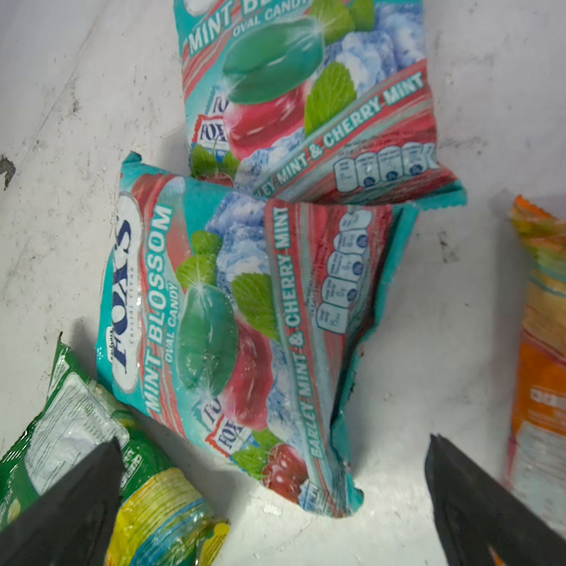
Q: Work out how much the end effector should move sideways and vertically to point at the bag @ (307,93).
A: 15 mm to the right; 92 mm up
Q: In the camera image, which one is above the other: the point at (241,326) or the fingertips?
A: the point at (241,326)
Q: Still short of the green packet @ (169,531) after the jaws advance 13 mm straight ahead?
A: yes
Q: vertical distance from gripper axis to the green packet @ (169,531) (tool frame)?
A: 87 mm down
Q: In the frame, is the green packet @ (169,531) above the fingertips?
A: no
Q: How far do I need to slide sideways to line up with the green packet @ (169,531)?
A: 50 mm to the left
